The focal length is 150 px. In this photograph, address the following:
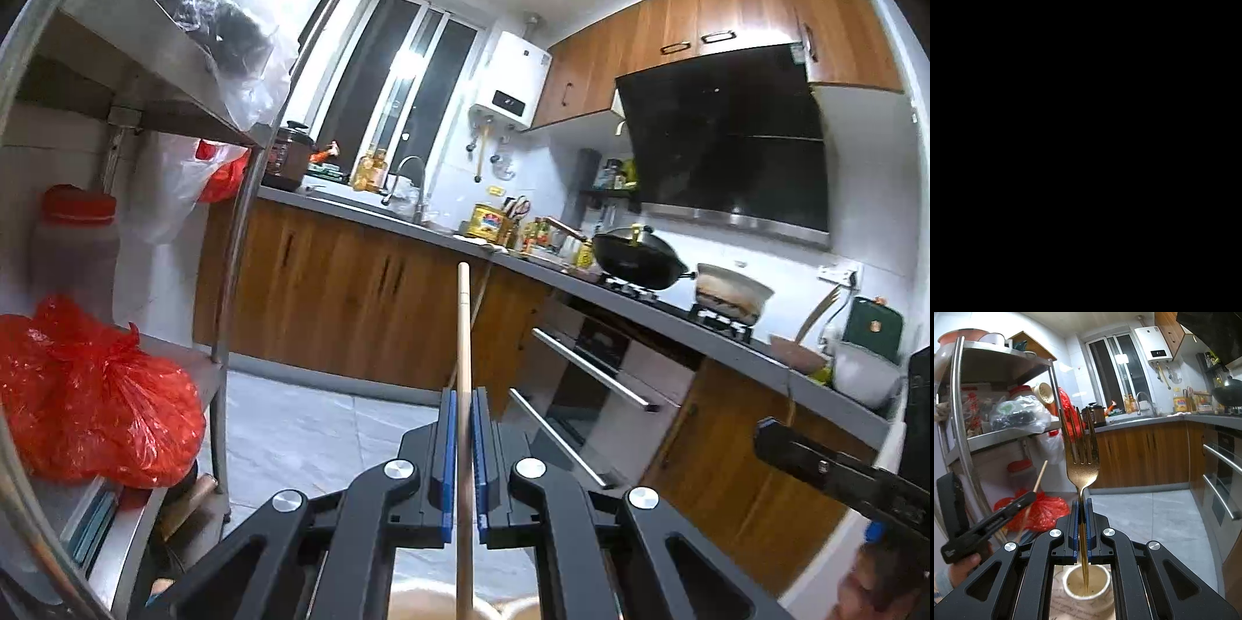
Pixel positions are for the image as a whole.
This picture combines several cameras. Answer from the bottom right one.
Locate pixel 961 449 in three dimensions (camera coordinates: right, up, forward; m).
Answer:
(-0.335, 0.045, 0.279)

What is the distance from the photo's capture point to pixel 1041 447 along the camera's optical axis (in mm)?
920

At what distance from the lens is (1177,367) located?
130.2 cm

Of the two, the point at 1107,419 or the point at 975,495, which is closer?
the point at 975,495

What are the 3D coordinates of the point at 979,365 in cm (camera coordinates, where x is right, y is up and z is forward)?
(-43.6, 41.7, 35.8)

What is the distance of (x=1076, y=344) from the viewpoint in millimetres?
1575

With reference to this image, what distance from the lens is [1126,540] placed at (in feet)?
0.237

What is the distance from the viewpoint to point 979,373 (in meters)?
0.421

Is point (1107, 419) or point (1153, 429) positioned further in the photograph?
point (1107, 419)

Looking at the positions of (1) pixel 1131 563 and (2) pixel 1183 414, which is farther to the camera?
(2) pixel 1183 414

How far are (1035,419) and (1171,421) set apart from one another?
1220 mm

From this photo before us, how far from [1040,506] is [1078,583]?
44.6 cm

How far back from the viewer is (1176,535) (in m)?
0.832

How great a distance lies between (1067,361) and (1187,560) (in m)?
2.442

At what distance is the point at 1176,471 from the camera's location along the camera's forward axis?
4.300 ft

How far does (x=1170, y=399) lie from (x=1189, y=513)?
1.373 m

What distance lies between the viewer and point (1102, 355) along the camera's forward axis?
1750 mm
